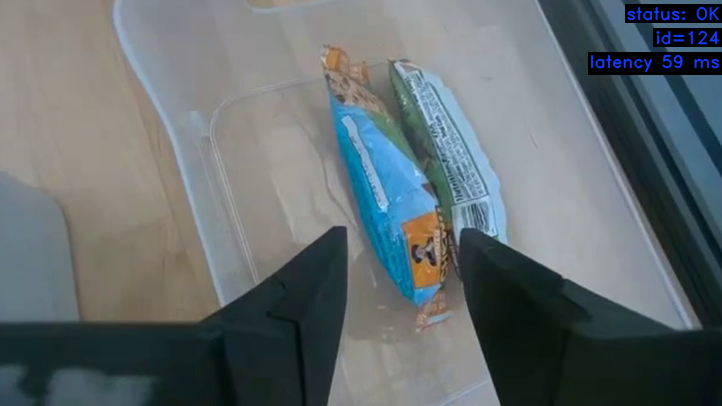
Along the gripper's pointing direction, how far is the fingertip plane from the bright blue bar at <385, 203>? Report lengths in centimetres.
about 6.0 cm
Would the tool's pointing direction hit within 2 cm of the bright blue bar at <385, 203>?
yes
